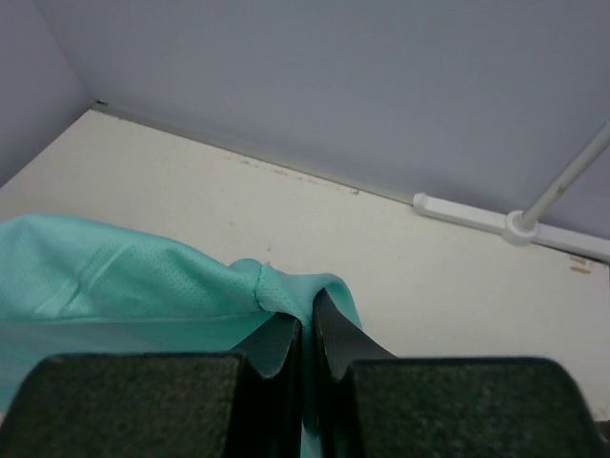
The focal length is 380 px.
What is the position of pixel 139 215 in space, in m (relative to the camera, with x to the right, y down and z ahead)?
(-0.322, -0.037, 0.695)

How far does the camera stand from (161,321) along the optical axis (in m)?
0.172

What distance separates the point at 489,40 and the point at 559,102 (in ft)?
0.415

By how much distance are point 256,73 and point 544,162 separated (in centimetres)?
48.5

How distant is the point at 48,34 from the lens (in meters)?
0.771

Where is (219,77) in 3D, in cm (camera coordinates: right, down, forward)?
(-17.1, -28.9, 68.7)

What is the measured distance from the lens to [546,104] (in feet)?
1.618

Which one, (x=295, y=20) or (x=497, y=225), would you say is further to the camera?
(x=497, y=225)

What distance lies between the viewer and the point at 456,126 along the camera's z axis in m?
0.572

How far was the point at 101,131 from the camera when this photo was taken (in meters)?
0.825

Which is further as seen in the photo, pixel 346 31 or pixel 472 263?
pixel 472 263

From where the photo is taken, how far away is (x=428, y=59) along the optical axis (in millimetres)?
508

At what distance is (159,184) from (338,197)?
35.3 cm

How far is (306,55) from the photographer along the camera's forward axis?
57.9 centimetres

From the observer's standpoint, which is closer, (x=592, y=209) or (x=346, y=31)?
(x=346, y=31)

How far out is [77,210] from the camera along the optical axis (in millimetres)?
702

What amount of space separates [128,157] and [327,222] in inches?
17.54

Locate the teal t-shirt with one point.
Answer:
(143, 281)
